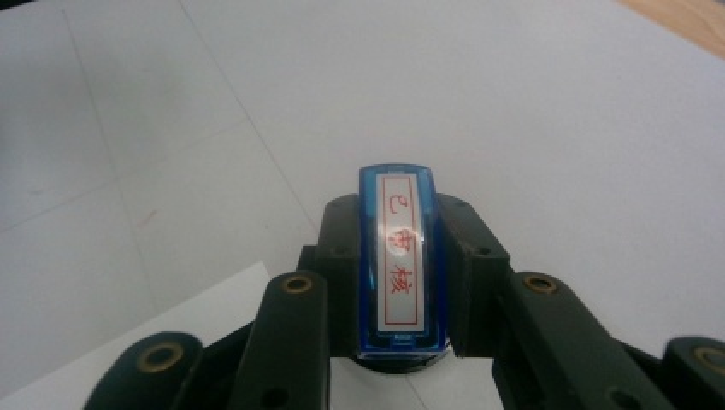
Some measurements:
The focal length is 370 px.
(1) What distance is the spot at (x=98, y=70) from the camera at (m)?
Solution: 0.29 m
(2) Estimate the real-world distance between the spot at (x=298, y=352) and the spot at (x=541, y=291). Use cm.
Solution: 5 cm
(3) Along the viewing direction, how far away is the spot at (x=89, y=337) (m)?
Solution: 0.19 m
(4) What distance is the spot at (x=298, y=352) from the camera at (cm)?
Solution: 5 cm
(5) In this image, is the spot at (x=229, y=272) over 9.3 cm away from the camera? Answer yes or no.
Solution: yes
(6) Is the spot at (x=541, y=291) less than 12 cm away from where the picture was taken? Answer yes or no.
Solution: yes
